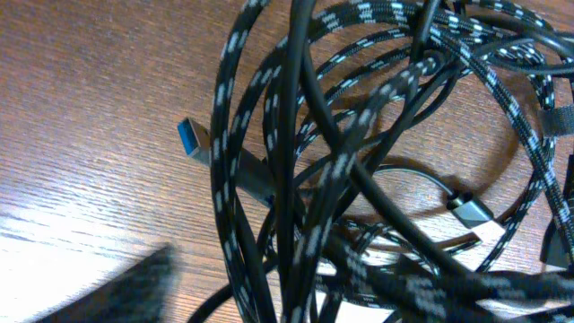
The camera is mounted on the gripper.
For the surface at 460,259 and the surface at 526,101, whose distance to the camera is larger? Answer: the surface at 460,259
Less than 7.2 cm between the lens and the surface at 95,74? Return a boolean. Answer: false
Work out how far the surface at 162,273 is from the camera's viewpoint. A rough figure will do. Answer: about 9 cm
